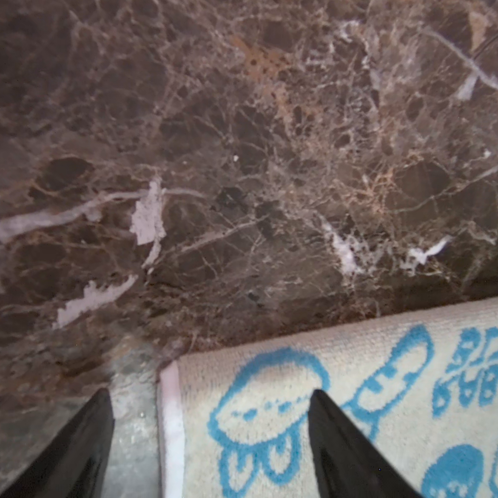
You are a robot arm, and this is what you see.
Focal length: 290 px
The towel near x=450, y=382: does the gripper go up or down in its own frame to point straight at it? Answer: down
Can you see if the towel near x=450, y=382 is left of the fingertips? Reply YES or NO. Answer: NO
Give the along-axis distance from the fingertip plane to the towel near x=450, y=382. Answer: 3.7 centimeters
